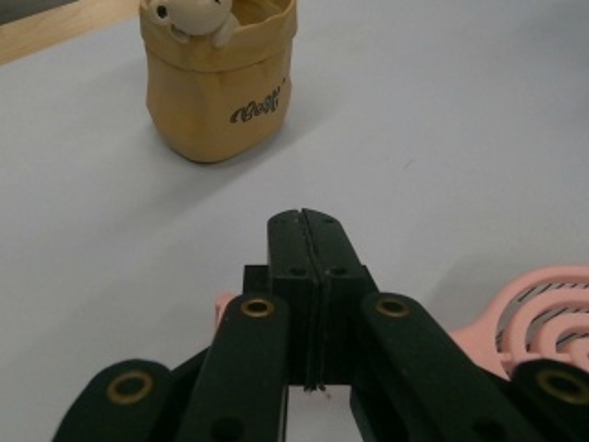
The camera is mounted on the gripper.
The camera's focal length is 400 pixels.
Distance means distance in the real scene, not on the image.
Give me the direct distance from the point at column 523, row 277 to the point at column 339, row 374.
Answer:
about 0.124 m
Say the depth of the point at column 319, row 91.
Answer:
about 0.282 m
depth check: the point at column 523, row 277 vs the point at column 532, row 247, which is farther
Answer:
the point at column 532, row 247
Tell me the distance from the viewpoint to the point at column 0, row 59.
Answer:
about 0.297 m
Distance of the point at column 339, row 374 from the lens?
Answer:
about 0.079 m
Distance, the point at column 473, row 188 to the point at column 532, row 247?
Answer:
about 0.044 m
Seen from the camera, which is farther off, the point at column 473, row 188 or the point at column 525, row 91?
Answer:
the point at column 525, row 91
